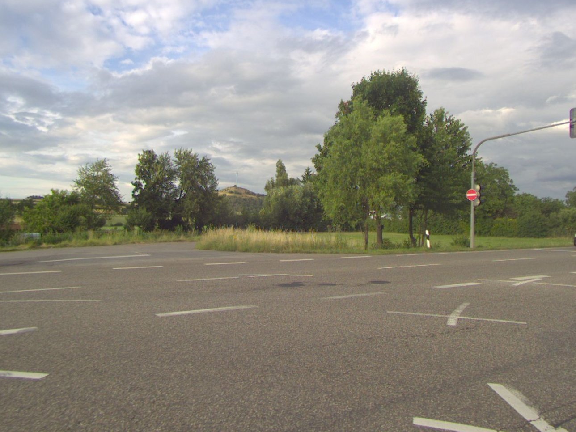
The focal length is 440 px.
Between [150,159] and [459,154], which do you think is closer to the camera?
[459,154]

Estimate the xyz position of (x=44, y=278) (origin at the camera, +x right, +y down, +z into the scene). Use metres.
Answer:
(-5.66, 1.40, 9.87)

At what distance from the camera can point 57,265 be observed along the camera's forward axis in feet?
41.8

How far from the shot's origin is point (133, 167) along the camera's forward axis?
72784 mm

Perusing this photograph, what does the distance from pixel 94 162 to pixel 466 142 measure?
55835 millimetres

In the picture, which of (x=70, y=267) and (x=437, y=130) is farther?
(x=437, y=130)

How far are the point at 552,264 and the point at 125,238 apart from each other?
2538 centimetres

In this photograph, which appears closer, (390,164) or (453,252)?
(453,252)

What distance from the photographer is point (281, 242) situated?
69.2 ft

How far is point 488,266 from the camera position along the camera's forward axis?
44.6 feet

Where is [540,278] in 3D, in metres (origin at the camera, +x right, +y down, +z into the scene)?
(5.99, 1.43, 11.07)

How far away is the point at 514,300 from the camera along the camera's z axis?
804 cm

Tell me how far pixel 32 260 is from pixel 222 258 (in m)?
6.90

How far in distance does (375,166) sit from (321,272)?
1705 cm

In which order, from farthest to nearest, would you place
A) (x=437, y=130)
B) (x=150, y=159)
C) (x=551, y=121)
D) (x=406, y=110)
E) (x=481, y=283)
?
(x=150, y=159)
(x=406, y=110)
(x=437, y=130)
(x=551, y=121)
(x=481, y=283)

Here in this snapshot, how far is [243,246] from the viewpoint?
2120cm

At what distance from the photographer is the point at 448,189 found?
29.3m

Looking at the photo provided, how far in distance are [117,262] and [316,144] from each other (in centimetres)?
2213

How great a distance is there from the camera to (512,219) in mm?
82337

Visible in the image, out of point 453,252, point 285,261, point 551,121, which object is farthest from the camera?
point 551,121

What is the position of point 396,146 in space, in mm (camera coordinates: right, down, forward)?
(6229, -3857, 25934)

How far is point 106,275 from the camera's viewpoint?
10561 mm

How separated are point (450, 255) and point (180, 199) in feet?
205
